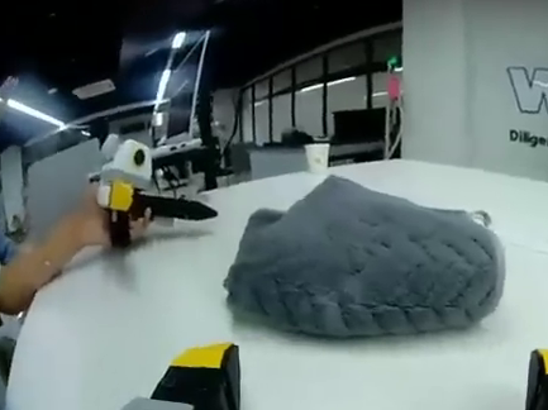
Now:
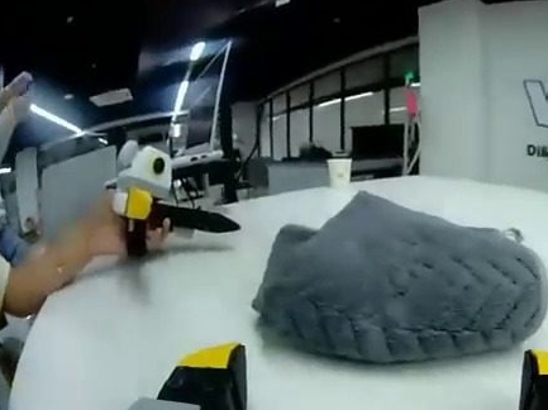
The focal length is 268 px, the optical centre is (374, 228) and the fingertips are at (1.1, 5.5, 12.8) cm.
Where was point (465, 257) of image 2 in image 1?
[422, 237]
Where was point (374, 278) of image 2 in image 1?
[333, 256]
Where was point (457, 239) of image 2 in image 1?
[418, 220]
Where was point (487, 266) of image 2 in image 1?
[442, 245]
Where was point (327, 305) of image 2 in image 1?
[288, 282]
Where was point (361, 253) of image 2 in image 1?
[323, 233]
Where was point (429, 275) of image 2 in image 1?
[386, 253]
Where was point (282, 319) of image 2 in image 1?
[248, 296]
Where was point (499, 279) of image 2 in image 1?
[453, 258]
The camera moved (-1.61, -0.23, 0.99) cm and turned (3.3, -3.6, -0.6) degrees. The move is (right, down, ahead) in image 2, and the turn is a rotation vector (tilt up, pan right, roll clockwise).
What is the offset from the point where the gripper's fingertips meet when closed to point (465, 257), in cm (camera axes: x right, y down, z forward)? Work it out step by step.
Same point in image 1: (422, 237)
Lens distortion: too large to triangulate
Depth by eye ≈ 16.7 cm
Right of the camera ≈ 5.9 cm
Down from the camera ≈ 1.9 cm
From the fingertips = (right, down, depth) - fingertips = (5.9, 1.9, 16.7) - (1.1, 5.5, 12.8) = (4.8, -3.6, 3.9) cm
Is that point where the fingertips would close? no
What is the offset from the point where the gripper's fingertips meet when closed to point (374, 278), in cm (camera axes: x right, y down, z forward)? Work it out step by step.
Same point in image 1: (333, 256)
Lens distortion: small
Without the rotation = (333, 256) rotated by (-3.3, 3.6, 0.6) degrees = (349, 271)
Parallax in x = 349 - 374 = -25 px
Pixels from centre = 349 - 374 = -25 px
Depth = (focal length * move right - pixels from centre * move ahead) / parallax = (268 * (-1.61) - (-25) * 0.99) / (-25) = (-431.48 - (-24.75)) / (-25) = -406.73 / (-25) = 16.3 cm
Right of the camera = (x - centre x) * depth / focal length = (374 - 374) * 16.3 / 268 = 0.0 cm
Down from the camera = (y - centre y) * depth / focal length = (278 - 228) * 16.3 / 268 = 3.0 cm
From the fingertips = (right, down, depth) - fingertips = (0.0, 3.0, 16.3) - (1.1, 5.5, 12.8) = (-1.1, -2.5, 3.5) cm
Is that point where the fingertips would close? no
